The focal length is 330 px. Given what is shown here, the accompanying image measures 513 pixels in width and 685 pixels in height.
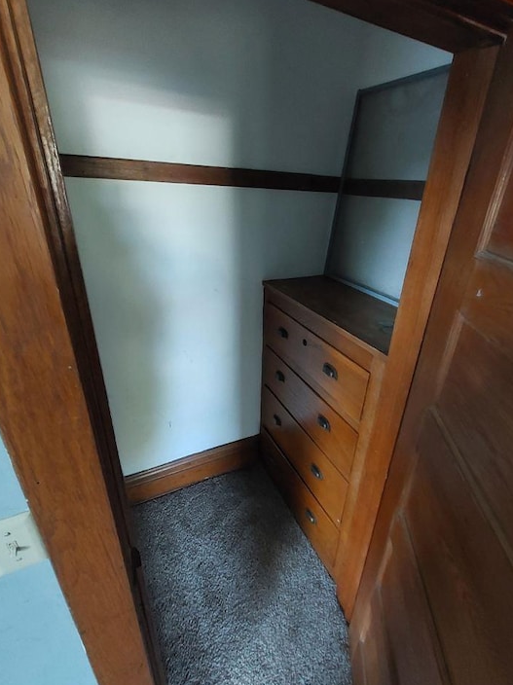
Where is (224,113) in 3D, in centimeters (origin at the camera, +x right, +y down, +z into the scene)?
(-12, -86, 124)

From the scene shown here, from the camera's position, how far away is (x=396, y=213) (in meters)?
1.28

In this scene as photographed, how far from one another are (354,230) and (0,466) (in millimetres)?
1459

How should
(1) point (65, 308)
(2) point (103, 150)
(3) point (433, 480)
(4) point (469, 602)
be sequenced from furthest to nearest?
(2) point (103, 150) → (3) point (433, 480) → (4) point (469, 602) → (1) point (65, 308)

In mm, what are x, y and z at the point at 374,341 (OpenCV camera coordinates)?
(362, -6, 998)

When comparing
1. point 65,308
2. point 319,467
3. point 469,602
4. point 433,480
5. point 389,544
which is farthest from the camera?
point 319,467

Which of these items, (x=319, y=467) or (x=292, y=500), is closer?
(x=319, y=467)

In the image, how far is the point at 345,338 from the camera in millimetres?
1058

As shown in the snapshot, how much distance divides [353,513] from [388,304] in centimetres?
79

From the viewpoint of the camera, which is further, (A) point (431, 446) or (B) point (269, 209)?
(B) point (269, 209)

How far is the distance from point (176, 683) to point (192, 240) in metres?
1.55

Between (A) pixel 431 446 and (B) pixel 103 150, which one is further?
(B) pixel 103 150

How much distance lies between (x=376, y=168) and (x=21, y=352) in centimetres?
144

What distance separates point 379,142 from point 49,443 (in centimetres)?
152

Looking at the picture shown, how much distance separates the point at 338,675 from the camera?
3.71ft

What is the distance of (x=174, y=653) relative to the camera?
120cm

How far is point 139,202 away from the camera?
4.04 feet

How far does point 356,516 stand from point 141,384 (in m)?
1.01

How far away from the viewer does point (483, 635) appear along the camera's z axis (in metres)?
0.49

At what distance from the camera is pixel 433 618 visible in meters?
0.64

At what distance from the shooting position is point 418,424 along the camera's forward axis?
77 cm

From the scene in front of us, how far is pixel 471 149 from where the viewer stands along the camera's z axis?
62cm

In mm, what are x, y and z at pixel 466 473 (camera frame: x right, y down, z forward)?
(364, 225, 562)
